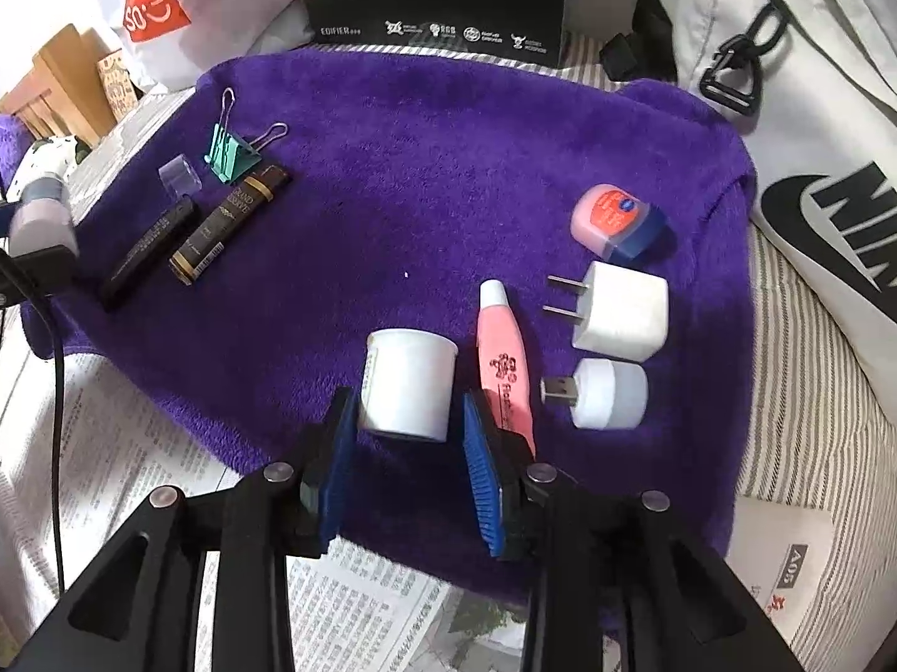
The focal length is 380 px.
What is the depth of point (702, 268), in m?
0.128
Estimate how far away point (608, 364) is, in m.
0.109
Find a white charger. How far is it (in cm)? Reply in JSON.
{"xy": [621, 318], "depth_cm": 11.0}
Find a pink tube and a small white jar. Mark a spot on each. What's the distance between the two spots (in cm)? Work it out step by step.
Pink tube: at (502, 352), depth ≈ 12.4 cm
Small white jar: at (410, 377), depth ≈ 10.8 cm
Difference across the image ≈ 3.1 cm
Depth difference = 12.4 − 10.8 = 1.6 cm
Distance = √(difference across the image² + depth difference²) = √(3.1² + 1.6²) = 3.5 cm
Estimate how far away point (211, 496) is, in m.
0.071
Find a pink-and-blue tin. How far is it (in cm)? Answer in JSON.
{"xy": [615, 221], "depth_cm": 13.4}
